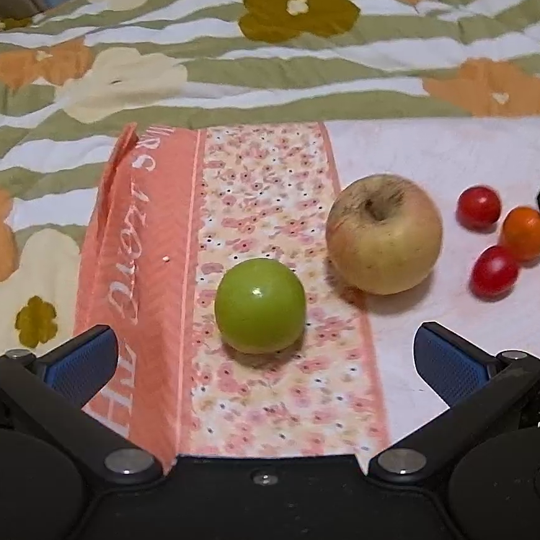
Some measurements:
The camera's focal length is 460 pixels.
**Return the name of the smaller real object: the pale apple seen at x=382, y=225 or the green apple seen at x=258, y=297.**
green apple

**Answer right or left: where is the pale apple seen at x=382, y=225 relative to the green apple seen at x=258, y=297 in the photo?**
right

